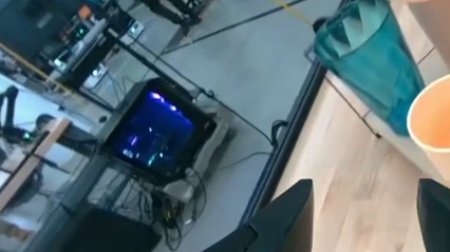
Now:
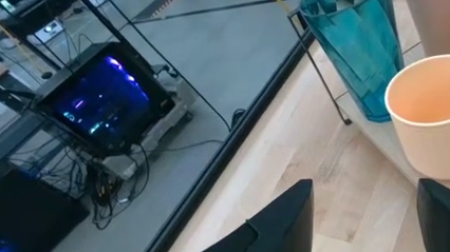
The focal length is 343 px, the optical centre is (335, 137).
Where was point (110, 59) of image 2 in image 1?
[152, 94]
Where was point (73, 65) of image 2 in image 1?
[123, 107]
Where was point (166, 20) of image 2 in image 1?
[193, 44]
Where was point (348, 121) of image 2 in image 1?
[378, 135]
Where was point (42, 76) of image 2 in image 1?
[99, 120]
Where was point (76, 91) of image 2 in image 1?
[129, 129]
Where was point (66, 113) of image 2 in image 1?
[124, 151]
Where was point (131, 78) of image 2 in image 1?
[174, 108]
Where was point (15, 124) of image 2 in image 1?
[86, 168]
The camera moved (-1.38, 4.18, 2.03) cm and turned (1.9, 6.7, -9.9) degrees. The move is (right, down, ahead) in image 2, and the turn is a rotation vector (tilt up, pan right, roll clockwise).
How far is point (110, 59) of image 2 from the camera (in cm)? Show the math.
Match in image 1: (152, 94)
Lens distortion: small
With the camera's turn undone = (152, 94) rotated by (-1.9, -6.7, 9.9) degrees = (108, 66)
Shift in y = 66 − 59 = 7 px, too small to triangulate
Depth by eye ≈ 200.9 cm
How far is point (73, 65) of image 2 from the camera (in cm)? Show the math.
Match in image 1: (123, 107)
Lens distortion: small
With the camera's turn undone = (123, 107) rotated by (-1.9, -6.7, 9.9) degrees = (73, 74)
Shift in y = 74 − 65 = 9 px, too small to triangulate
Depth by eye ≈ 192.8 cm
